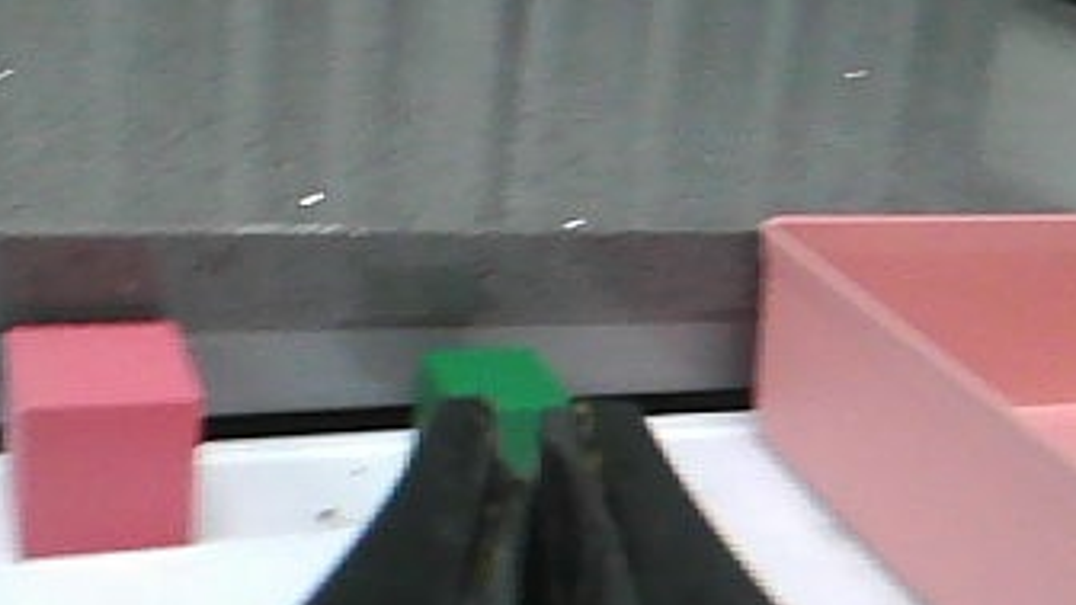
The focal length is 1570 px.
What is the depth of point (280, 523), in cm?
58.5
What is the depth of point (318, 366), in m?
0.639
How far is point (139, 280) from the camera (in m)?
0.595
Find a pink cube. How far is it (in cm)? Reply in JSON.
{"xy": [97, 395], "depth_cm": 53.5}
